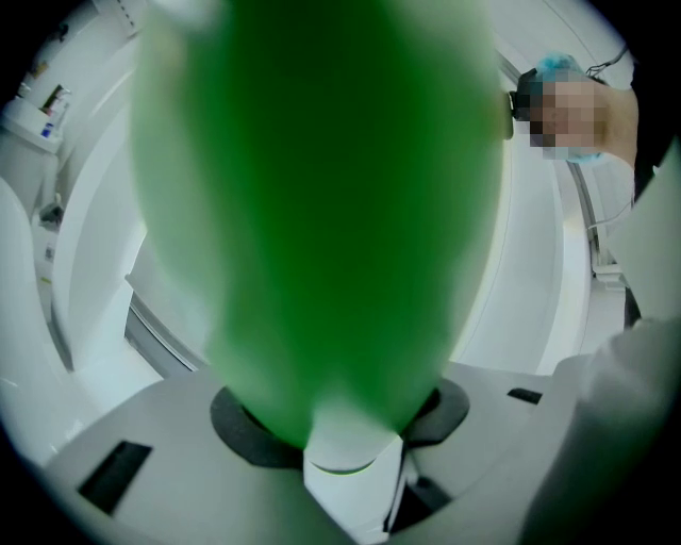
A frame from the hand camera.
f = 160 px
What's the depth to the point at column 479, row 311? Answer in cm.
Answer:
30.4
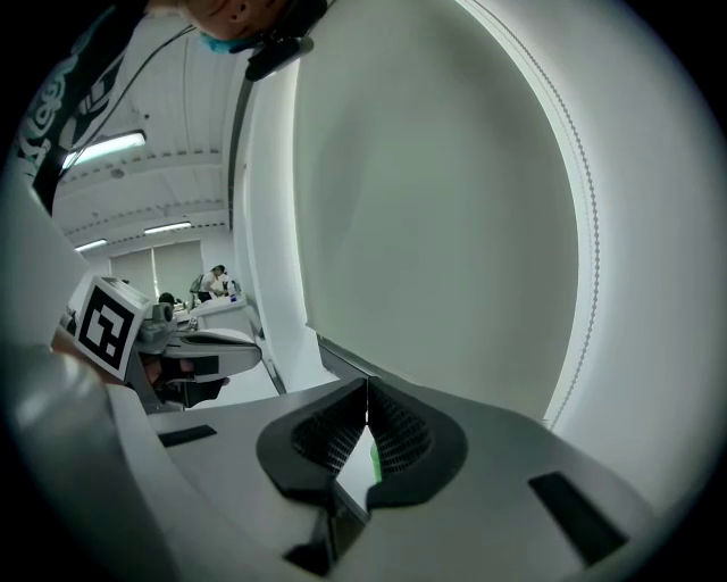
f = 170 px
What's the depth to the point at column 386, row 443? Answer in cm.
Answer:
7.8
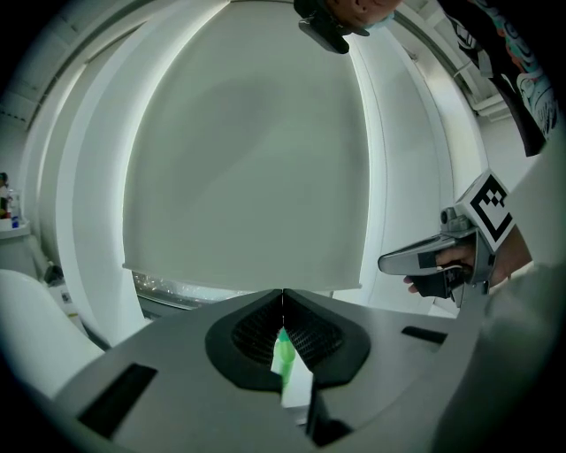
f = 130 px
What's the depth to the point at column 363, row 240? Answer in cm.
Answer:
37.0
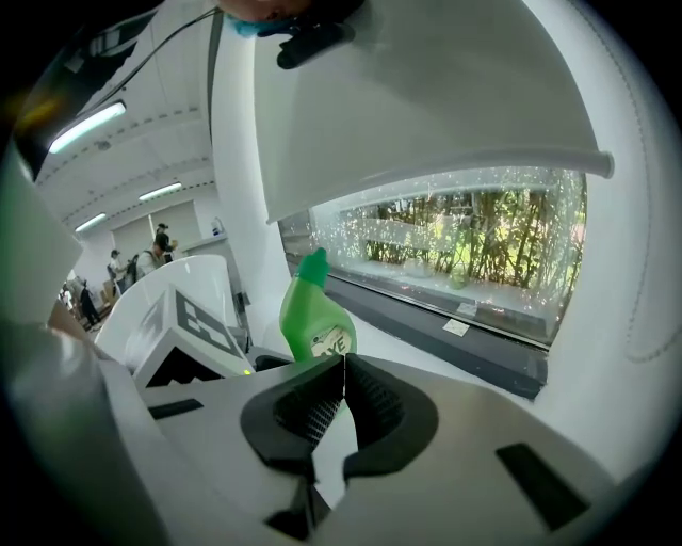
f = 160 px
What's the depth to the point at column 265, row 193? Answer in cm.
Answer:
58.9
